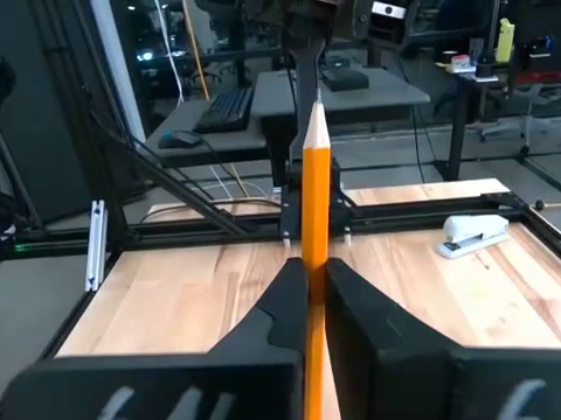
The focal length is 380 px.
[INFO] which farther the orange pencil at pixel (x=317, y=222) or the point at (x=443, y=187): the point at (x=443, y=187)
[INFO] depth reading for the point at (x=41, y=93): 259.9 centimeters
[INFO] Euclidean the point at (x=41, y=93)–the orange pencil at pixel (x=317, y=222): 311.0 centimeters
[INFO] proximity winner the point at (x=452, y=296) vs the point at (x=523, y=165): the point at (x=452, y=296)
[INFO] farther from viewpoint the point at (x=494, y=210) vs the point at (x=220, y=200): the point at (x=220, y=200)
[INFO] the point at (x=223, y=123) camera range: 108.6 centimeters
